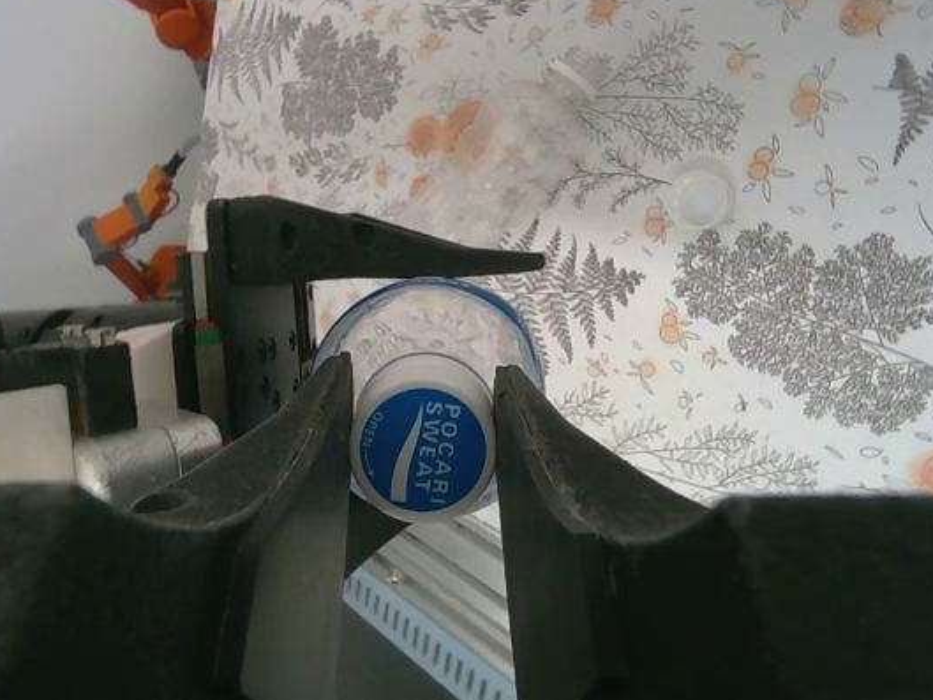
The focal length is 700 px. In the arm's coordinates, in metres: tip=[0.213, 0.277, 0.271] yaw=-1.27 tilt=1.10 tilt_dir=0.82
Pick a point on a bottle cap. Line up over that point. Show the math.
Bottle cap: pixel (422, 443)
Spot straight below the gripper: (803, 335)
Offset right in the image: about 0.013 m, after correcting for the viewing angle (in raw pixels, the point is left of the landing spot)
Offset up in the image: about -0.010 m
Image right, in the arm's axes = (cos(yaw), sin(yaw)) = (cos(-1.27), sin(-1.27)) = (0.296, -0.955)
Image up, in the arm's axes = (-sin(yaw), cos(yaw)) = (0.955, 0.296)
Move = offset right * image right + offset up * image up = 0.013 * (0.296, -0.955) + (-0.010) * (0.955, 0.296) = (-0.006, -0.015) m
New position = tip + move = (0.213, 0.277) + (-0.006, -0.015) = (0.207, 0.262) m
Distance to move = sqrt((-0.006)^2 + (-0.015)^2) = 0.016 m
Lined up already (within 0.02 m)? 0.016 < 0.02, so yes
